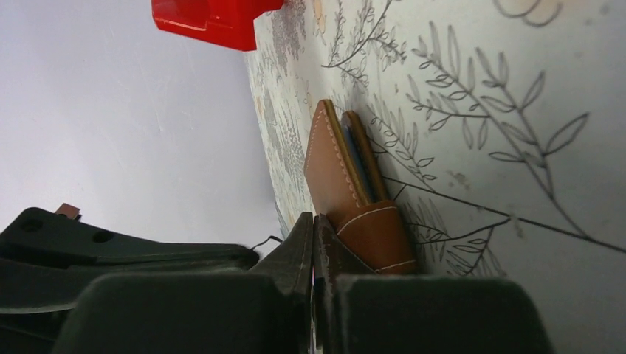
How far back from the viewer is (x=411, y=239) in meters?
0.104

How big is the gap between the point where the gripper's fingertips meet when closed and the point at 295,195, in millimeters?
213

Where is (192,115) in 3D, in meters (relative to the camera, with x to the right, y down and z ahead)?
(-0.274, -0.145, 0.706)

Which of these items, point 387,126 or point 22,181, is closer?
point 387,126

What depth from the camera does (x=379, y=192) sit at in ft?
0.356

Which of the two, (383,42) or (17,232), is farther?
(17,232)

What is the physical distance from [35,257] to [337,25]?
168 mm

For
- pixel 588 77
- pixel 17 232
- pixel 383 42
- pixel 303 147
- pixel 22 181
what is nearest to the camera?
pixel 588 77

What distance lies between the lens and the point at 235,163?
752mm

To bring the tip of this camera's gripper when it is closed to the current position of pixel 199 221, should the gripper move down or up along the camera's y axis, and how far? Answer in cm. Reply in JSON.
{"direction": "down", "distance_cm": 8.0}

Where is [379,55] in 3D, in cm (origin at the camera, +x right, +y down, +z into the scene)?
(1.9, -3.7, 9.5)

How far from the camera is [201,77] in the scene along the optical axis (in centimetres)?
69.2

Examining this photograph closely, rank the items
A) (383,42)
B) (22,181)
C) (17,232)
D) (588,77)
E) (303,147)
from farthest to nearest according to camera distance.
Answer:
(22,181), (303,147), (17,232), (383,42), (588,77)

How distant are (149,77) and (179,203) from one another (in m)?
0.282

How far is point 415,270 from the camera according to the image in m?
0.098

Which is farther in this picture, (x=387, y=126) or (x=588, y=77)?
(x=387, y=126)

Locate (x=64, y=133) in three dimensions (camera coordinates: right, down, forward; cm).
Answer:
(-52.4, -9.8, 65.8)

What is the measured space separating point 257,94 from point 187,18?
366 millimetres

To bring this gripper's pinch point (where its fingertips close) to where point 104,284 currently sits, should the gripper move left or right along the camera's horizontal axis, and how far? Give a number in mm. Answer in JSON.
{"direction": "left", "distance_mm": 21}

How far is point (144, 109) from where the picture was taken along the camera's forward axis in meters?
0.682

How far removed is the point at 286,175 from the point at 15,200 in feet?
2.118

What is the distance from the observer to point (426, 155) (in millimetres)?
83

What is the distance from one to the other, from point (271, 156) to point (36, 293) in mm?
462

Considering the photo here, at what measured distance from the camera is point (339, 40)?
0.123 metres

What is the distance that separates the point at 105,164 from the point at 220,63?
33.2cm

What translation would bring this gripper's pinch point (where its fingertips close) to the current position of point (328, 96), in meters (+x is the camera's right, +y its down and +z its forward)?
(0.007, -0.059, 0.005)

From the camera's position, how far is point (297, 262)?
86mm
